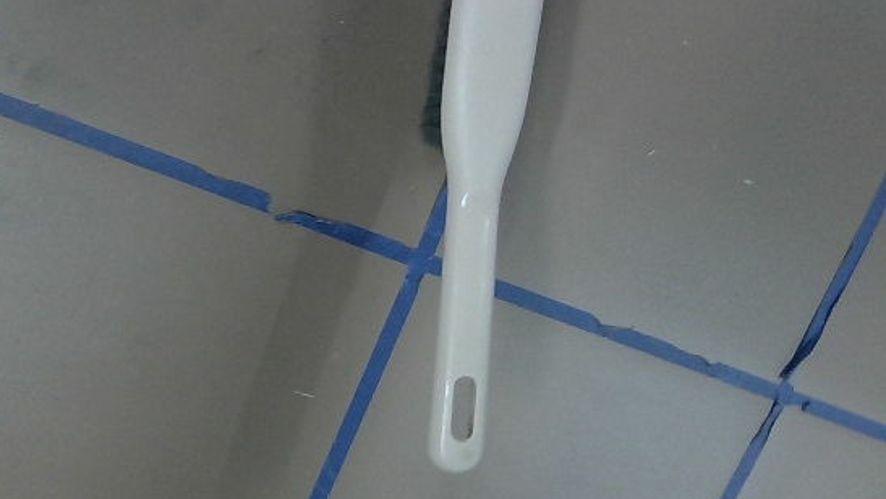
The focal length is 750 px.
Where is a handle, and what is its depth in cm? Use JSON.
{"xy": [468, 266], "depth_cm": 33.1}
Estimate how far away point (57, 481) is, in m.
0.396
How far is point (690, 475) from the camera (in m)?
0.449
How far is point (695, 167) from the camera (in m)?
0.402
